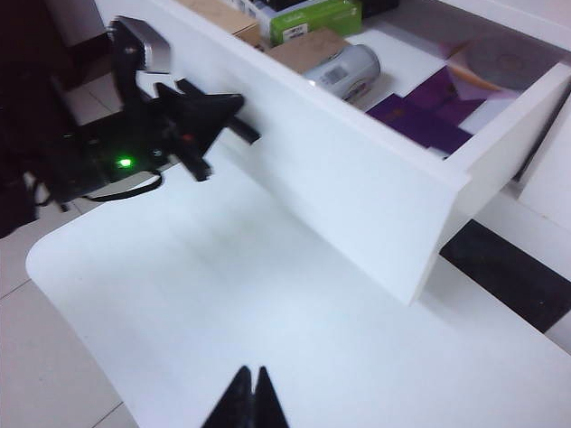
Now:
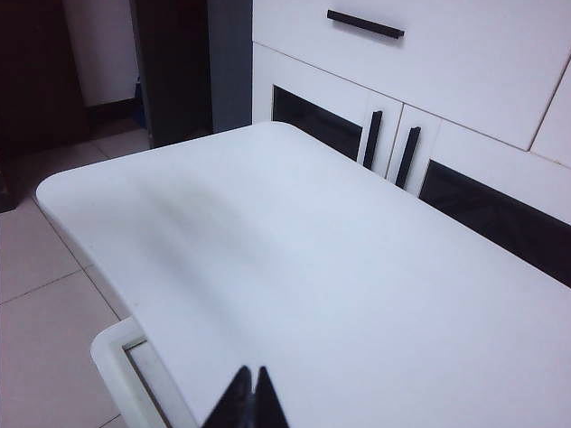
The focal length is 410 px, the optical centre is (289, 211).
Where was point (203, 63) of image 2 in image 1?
out of view
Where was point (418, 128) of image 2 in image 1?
hidden
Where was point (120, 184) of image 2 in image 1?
[103, 246]
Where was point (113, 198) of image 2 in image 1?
[98, 266]
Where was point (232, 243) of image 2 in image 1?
[216, 316]
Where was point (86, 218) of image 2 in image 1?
[75, 298]
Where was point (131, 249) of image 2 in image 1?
[121, 336]
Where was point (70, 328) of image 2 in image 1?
hidden
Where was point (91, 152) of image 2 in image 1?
[83, 98]
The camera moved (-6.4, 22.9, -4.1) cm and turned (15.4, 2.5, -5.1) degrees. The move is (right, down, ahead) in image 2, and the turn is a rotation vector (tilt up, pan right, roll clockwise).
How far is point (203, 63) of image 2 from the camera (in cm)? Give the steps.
Match in image 1: out of view, so can't triangulate
Estimated depth: about 223.2 cm
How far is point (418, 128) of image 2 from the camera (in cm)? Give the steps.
Match in image 1: hidden, so can't triangulate
Estimated depth: about 65.6 cm
